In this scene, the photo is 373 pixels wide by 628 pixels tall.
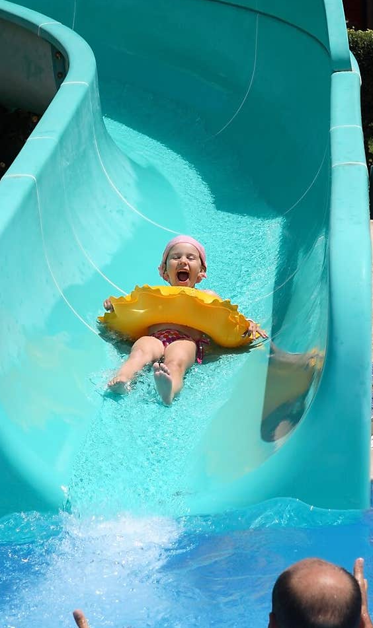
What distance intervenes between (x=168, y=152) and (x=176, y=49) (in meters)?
1.44

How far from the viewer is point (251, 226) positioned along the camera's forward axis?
675cm

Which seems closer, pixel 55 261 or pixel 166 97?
pixel 55 261

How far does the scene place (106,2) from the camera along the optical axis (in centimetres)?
925

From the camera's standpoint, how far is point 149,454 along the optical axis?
454cm

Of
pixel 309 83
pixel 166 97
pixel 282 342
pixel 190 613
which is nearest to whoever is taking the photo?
pixel 190 613

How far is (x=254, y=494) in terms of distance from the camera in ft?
13.8

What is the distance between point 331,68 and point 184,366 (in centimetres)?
241

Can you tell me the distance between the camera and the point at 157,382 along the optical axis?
480 centimetres

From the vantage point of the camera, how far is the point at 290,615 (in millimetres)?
1961

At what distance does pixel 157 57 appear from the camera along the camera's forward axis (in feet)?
29.5

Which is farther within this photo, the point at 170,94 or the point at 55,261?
the point at 170,94

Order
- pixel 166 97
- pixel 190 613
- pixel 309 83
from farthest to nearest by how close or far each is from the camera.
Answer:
pixel 166 97
pixel 309 83
pixel 190 613

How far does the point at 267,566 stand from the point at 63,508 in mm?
798

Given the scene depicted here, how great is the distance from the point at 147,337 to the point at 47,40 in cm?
319

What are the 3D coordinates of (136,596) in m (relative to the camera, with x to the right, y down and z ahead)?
(-0.16, 0.93, 3.70)

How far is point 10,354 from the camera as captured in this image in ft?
14.8

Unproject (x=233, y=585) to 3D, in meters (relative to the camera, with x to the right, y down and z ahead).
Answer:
(0.16, 0.91, 3.77)

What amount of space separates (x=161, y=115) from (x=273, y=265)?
8.98 feet

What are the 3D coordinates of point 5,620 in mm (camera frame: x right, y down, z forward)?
(-574, 973, 3556)

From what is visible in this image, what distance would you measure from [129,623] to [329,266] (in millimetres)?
1549

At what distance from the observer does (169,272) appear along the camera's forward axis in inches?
221

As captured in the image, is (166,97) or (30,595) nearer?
(30,595)
